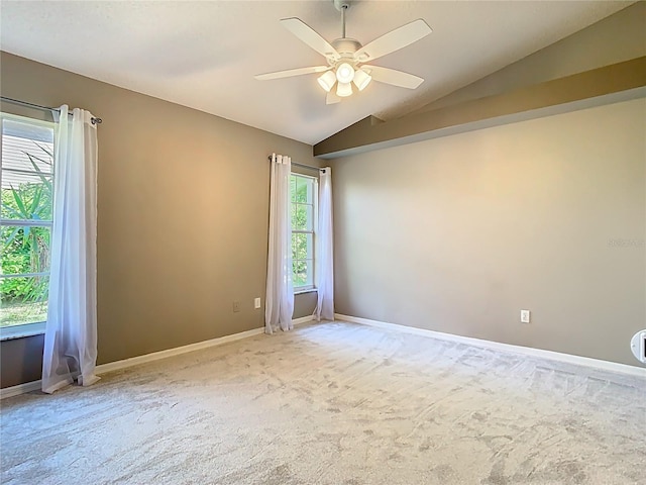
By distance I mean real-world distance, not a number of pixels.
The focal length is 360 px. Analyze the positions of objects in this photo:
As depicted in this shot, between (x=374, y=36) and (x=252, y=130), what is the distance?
1.93 m

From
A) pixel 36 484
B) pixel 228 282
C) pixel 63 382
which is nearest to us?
pixel 36 484

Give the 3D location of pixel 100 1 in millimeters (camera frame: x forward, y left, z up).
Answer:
(2311, 1420, 1536)

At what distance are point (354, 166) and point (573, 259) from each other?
284cm

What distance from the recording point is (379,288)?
4871 mm

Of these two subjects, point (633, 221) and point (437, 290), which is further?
point (437, 290)

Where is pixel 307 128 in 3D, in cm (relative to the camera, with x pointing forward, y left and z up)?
(466, 20, 146)

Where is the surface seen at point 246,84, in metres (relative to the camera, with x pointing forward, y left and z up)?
(3.52, 0.74, 1.54)

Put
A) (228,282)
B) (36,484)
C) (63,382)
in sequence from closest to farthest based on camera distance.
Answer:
1. (36,484)
2. (63,382)
3. (228,282)

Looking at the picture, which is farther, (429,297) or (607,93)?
(429,297)

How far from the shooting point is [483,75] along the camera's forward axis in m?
3.86

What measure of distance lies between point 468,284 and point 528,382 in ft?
4.33

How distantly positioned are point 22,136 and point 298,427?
2997 millimetres

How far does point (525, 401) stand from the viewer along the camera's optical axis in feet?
8.54

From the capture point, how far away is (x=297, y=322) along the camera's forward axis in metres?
4.96

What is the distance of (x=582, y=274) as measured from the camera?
340 centimetres

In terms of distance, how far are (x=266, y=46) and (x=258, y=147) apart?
5.15 feet

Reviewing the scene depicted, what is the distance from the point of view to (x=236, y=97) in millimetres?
3723

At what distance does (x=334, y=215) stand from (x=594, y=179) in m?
3.08

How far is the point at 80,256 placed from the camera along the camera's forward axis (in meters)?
2.85

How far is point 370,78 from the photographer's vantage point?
2.46 m

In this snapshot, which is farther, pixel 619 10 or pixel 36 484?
pixel 619 10

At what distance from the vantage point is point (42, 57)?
9.02ft
